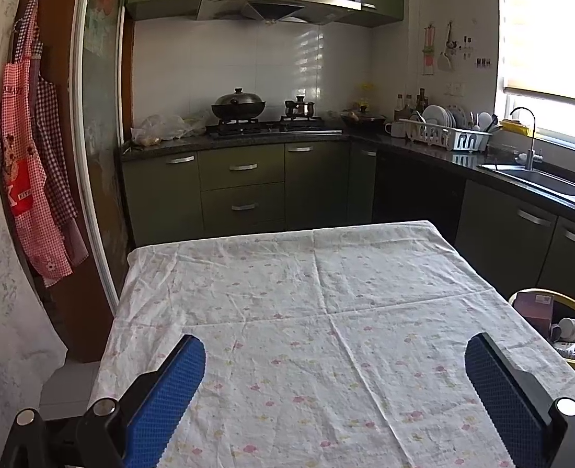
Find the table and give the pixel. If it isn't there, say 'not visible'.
[312, 324]
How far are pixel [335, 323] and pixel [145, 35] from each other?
2.08 m
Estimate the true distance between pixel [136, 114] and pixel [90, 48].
0.90 m
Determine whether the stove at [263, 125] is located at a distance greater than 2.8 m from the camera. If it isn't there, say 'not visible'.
no
